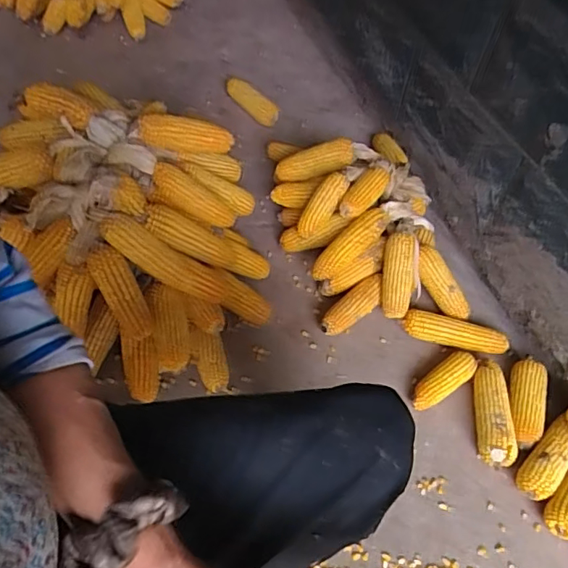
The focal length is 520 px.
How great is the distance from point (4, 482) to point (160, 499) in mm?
95

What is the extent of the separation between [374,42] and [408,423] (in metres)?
1.194

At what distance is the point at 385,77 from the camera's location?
1.354m

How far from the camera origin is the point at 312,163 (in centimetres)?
116.9

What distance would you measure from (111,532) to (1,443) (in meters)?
0.088

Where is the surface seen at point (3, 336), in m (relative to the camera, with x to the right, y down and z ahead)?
(-0.154, 0.030, 0.294)

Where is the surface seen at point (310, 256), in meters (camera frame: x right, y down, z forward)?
(0.060, -0.056, 1.159)

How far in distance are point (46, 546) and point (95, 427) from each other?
9.4 centimetres

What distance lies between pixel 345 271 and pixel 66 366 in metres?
0.811

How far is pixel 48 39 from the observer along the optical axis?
1.613 metres

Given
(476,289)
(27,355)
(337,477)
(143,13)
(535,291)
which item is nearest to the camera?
(27,355)

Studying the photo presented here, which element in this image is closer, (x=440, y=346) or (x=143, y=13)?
(x=440, y=346)

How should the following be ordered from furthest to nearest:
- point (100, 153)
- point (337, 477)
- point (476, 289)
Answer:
point (476, 289) > point (100, 153) > point (337, 477)

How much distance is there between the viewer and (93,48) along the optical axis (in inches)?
63.57

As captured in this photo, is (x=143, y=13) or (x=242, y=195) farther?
(x=143, y=13)

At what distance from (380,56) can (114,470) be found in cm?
134.6

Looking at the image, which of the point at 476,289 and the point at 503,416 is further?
the point at 476,289

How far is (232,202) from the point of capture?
99.0 centimetres

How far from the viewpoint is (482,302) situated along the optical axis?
3.660ft

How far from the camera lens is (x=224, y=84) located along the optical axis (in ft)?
5.095

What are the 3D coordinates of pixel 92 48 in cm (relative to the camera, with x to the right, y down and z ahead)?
(-55.0, -67.2, 161.1)

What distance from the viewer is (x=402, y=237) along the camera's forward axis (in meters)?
1.037

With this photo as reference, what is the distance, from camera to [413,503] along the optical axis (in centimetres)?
83.9
